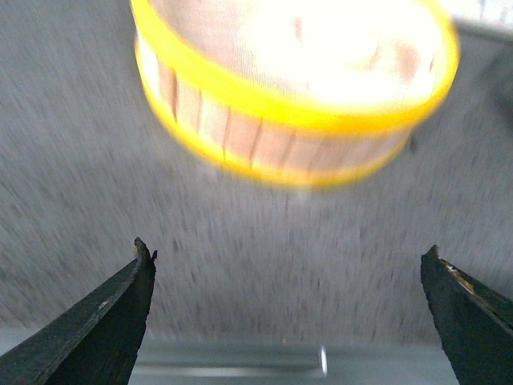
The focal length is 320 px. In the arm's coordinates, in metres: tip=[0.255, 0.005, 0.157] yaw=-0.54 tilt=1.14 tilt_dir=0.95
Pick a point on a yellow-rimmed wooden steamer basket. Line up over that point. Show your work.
Yellow-rimmed wooden steamer basket: pixel (268, 128)
Going straight down, the gripper lands at: (247, 317)
Offset right in the image ≈ -0.001 m
Offset up in the image ≈ 0.079 m
Image right, in the arm's axes = (cos(yaw), sin(yaw)) = (cos(-0.54), sin(-0.54)) = (0.858, -0.514)
Image up, in the arm's axes = (-sin(yaw), cos(yaw)) = (0.514, 0.858)
Move = offset right × image right + offset up × image up = -0.001 × (0.858, -0.514) + 0.079 × (0.514, 0.858) = (0.040, 0.068) m
Target = tip + move = (0.255, 0.005) + (0.040, 0.068) = (0.295, 0.073) m
Length of the move = √(0.040² + 0.068²) = 0.079 m
Lined up to begin with (within 0.02 m)? 0.079 ≥ 0.02, so no
